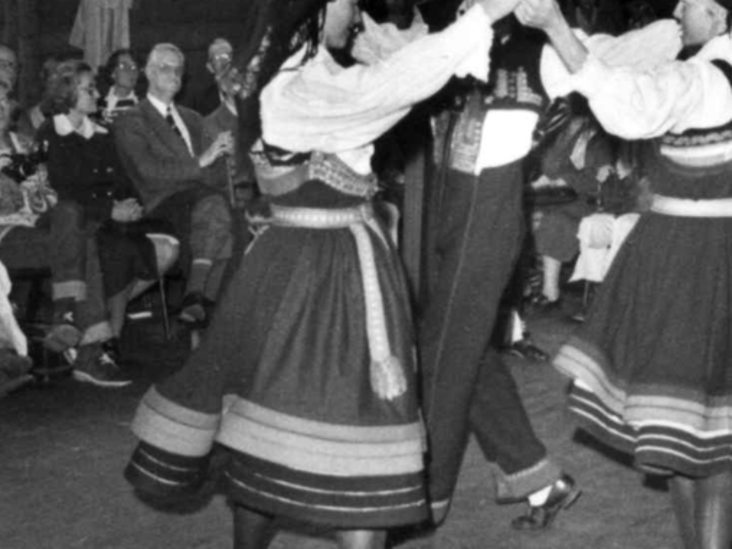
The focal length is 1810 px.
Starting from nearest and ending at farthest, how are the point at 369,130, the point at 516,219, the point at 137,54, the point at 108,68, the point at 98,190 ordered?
the point at 369,130, the point at 516,219, the point at 98,190, the point at 108,68, the point at 137,54

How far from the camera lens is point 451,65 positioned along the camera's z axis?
377 centimetres

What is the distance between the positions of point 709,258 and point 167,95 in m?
4.30

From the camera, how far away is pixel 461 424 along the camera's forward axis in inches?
200

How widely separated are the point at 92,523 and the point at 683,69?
2.30 m

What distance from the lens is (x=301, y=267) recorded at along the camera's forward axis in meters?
4.01

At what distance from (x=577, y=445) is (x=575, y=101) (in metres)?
1.21

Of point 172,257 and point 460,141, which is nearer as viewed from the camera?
point 460,141

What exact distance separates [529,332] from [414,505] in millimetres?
4336

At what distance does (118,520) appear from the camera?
5.35 m

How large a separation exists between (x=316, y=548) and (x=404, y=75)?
178 centimetres

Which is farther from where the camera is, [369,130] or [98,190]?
[98,190]

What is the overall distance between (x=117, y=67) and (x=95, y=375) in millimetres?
2202

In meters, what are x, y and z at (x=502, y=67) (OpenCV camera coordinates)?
(0.37, -0.56, 4.90)

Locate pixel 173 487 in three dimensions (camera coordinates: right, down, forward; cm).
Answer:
(-44, 49, 421)

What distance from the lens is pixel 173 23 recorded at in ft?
38.7

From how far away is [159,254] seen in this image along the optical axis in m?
7.85

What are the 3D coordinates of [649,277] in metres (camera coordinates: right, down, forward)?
(0.67, 0.01, 4.28)

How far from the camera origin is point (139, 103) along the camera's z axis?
8356mm

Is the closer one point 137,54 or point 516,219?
point 516,219

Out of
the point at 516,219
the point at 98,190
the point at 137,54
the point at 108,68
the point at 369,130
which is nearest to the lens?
the point at 369,130

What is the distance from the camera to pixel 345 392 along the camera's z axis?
13.0 feet

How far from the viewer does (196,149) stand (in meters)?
8.25
